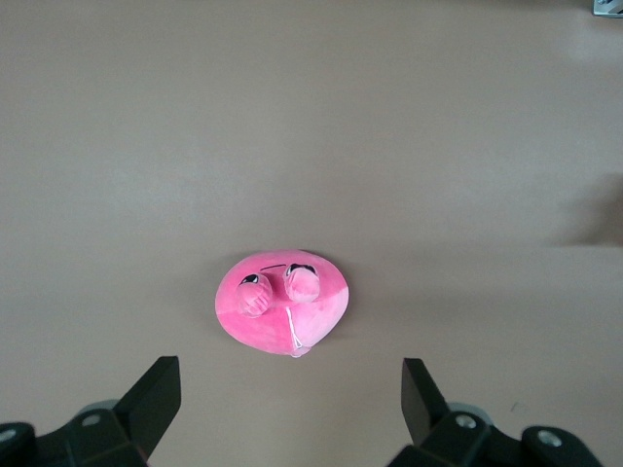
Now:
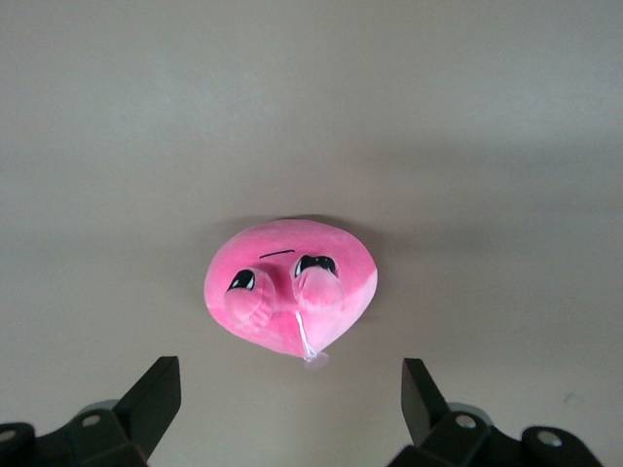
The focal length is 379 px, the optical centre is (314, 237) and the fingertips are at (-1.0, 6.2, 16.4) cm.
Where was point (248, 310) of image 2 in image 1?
[254, 295]
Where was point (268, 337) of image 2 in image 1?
[264, 332]
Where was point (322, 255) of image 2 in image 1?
[306, 264]
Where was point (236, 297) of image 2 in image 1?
[245, 287]
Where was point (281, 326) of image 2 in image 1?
[275, 320]
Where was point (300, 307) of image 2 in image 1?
[290, 301]
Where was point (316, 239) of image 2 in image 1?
[302, 258]
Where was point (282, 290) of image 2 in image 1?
[276, 290]
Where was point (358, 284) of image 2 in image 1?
[333, 292]
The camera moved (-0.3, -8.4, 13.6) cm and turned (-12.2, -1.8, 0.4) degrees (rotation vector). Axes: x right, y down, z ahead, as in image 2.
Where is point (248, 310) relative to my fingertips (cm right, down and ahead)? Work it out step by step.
Match in image 1: (254, 295)
Lens distortion: small
With the camera's turn undone = (254, 295) rotated by (12.2, 1.8, -0.4) degrees = (267, 214)
Parallax in y = 214 - 310 = -96 px
Pixels from centre = 214 - 237 = -23 px
Depth = (focal length * move down - pixels from centre * move ahead) / parallax = (379 * (-8.4) - (-23) * 13.6) / (-96) = (-3183.6 - (-312.8)) / (-96) = -2870.8 / (-96) = 29.9 cm
Right of the camera = (x - centre x) * depth / focal length = (248 - 314) * 29.9 / 379 = -5.2 cm
Down from the camera = (y - centre y) * depth / focal length = (310 - 237) * 29.9 / 379 = 5.8 cm
From the fingertips = (right, down, depth) - fingertips = (-5.2, 5.8, 29.9) - (-1.0, 6.2, 16.4) = (-4.2, -0.4, 13.5) cm
Between the fingers? no
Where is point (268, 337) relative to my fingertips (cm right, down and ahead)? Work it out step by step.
Match in image 1: (264, 332)
Lens distortion: small
With the camera's turn undone = (264, 332) rotated by (12.2, 1.8, -0.4) degrees = (278, 249)
Parallax in y = 249 - 337 = -88 px
Pixels from centre = 249 - 237 = 12 px
Depth = (focal length * move down - pixels from centre * move ahead) / parallax = (379 * (-8.4) - 12 * 13.6) / (-88) = (-3183.6 - 163.2) / (-88) = -3346.8 / (-88) = 38.0 cm
Right of the camera = (x - centre x) * depth / focal length = (268 - 314) * 38.0 / 379 = -4.6 cm
Down from the camera = (y - centre y) * depth / focal length = (337 - 237) * 38.0 / 379 = 10.0 cm
From the fingertips = (right, down, depth) - fingertips = (-4.6, 10.0, 38.0) - (-1.0, 6.2, 16.4) = (-3.6, 3.8, 21.6) cm
Between the fingers? no
